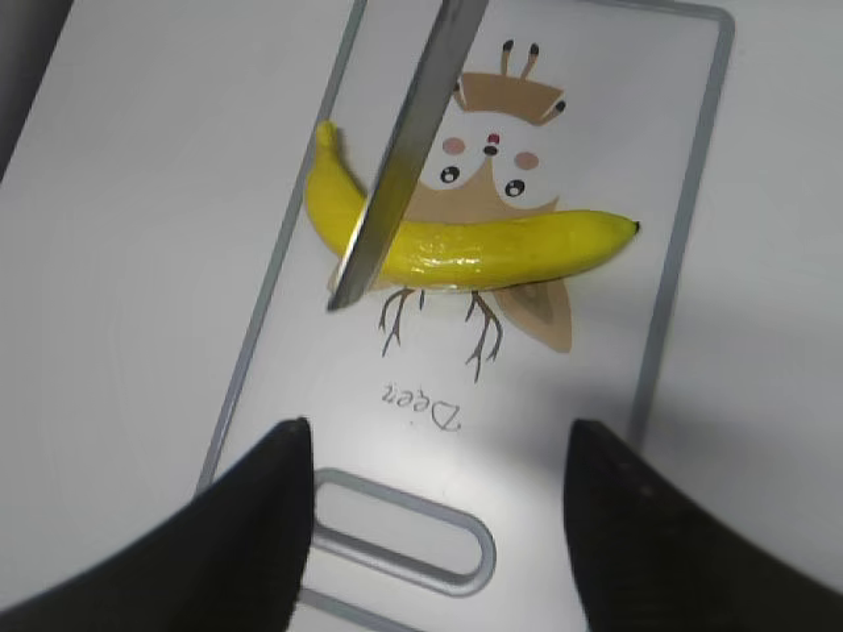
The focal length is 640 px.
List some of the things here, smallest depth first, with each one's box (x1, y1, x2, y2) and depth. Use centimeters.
1. yellow banana: [306, 122, 639, 291]; 32.2 cm
2. white cutting board: [221, 0, 718, 631]; 35.0 cm

